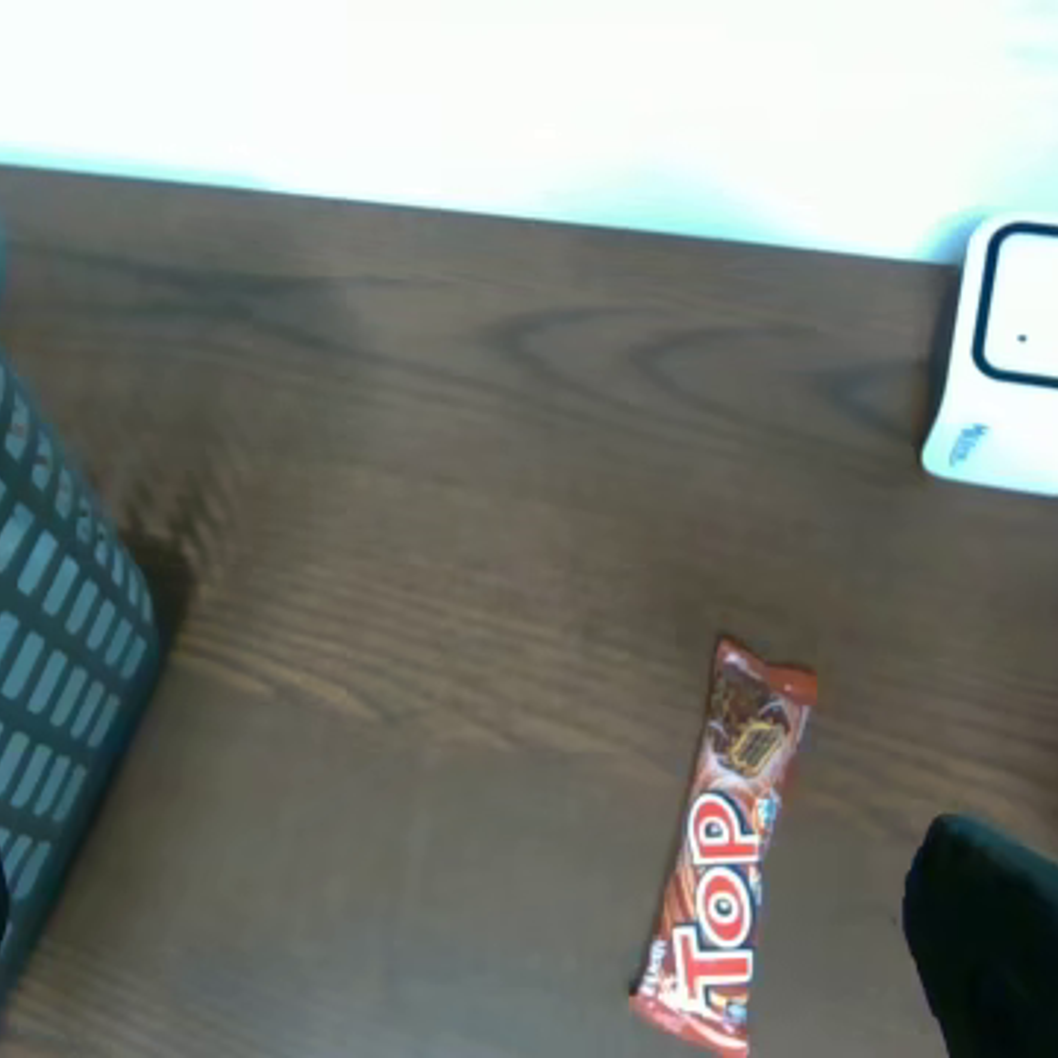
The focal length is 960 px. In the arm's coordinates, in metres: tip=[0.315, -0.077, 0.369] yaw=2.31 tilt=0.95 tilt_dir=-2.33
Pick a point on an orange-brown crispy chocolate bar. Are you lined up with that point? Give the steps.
Orange-brown crispy chocolate bar: at (697, 968)
Going straight down, the gripper lands at: (523, 1000)
Gap right in the picture ≈ 0.077 m
Gap up in the picture ≈ 0.013 m
Picture right, in the arm's axes = (cos(yaw), sin(yaw)) = (cos(2.31), sin(2.31)) = (-0.674, 0.739)
Picture up, in the arm's axes = (-sin(yaw), cos(yaw)) = (-0.739, -0.674)
Move = gap right · picture right + gap up · picture up = 0.077 · (-0.674, 0.739) + 0.013 · (-0.739, -0.674) = (-0.062, 0.048) m
Target = tip + move = (0.315, -0.077) + (-0.062, 0.048) = (0.253, -0.029) m
Length of the move = √((-0.062)² + 0.048²) = 0.078 m
Lined up (within 0.02 m)? 0.078 ≥ 0.02, so no
